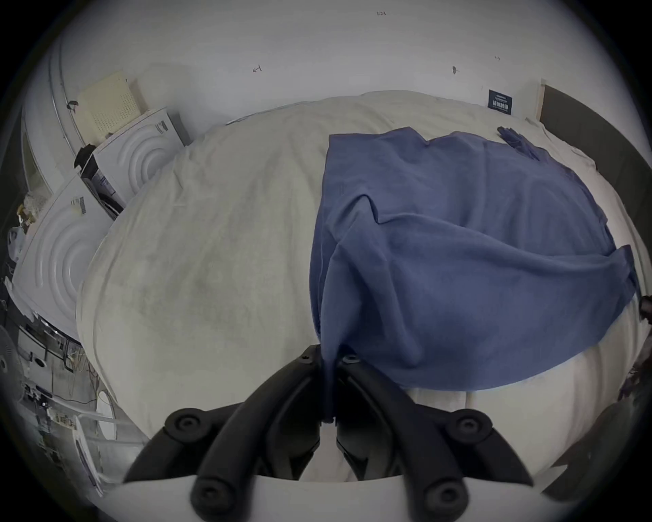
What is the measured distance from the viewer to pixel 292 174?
23.9cm

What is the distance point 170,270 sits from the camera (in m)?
0.19

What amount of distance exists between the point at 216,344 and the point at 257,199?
17.1 cm

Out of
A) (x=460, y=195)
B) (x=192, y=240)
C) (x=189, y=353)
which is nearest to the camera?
(x=189, y=353)

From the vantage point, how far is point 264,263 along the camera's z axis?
0.17 m

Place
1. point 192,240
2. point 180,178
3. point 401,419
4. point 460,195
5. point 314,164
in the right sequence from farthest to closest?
1. point 180,178
2. point 314,164
3. point 192,240
4. point 460,195
5. point 401,419

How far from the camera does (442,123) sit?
0.971 ft

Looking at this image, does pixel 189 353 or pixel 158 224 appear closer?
pixel 189 353

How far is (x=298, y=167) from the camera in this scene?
247 millimetres

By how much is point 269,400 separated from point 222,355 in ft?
0.32

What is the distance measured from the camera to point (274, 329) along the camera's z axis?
0.14m

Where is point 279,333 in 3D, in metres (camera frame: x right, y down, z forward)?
(-0.034, 0.053, 0.132)

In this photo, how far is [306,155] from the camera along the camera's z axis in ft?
0.87

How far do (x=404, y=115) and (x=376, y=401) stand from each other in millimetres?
504

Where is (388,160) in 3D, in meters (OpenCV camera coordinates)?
(0.073, -0.119, 0.201)

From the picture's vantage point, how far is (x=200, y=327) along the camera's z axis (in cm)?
14.5

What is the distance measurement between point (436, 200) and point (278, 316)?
0.18 metres

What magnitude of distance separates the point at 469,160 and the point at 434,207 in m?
0.13

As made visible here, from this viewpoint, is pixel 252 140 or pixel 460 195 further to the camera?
pixel 252 140

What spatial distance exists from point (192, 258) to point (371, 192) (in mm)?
212

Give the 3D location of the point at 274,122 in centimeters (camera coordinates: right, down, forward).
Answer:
(-15.1, -40.6, 45.5)

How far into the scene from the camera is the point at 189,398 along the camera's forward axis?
111 millimetres

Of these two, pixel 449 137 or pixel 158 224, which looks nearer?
pixel 449 137
